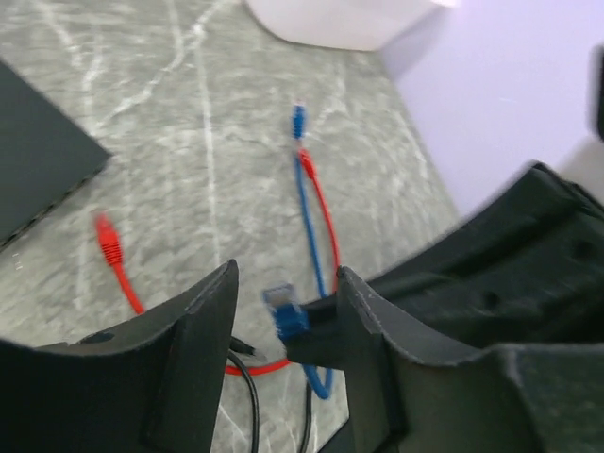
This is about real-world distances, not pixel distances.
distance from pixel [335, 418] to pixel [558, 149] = 50.2 cm
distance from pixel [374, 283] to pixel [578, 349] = 12.4 cm
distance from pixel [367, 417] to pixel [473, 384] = 4.9 cm
